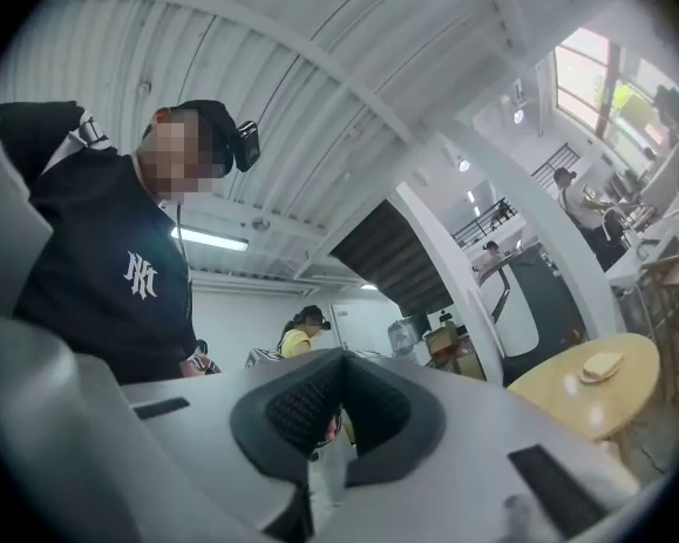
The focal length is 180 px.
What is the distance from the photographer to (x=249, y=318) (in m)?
2.825

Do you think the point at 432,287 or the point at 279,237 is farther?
the point at 432,287

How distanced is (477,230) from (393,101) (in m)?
6.044

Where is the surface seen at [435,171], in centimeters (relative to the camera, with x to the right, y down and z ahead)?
(328.7, -337.7, 506.9)

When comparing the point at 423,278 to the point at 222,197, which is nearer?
the point at 222,197

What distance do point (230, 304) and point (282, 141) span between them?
259.2 centimetres

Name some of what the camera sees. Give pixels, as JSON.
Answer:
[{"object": "round light-wood table", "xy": [564, 413]}]

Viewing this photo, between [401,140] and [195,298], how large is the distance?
3.561 metres

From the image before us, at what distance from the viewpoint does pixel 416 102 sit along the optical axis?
120.2 centimetres

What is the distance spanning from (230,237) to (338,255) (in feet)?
5.316

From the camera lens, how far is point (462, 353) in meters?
1.441

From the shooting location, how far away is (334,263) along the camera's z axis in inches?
125.38

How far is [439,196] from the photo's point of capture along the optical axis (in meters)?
5.802

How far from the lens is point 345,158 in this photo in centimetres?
164.3

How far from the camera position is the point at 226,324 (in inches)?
100.08

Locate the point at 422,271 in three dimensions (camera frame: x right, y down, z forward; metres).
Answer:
(1.362, 0.010, 2.741)

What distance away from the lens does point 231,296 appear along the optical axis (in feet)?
9.192

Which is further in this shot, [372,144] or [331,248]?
[331,248]
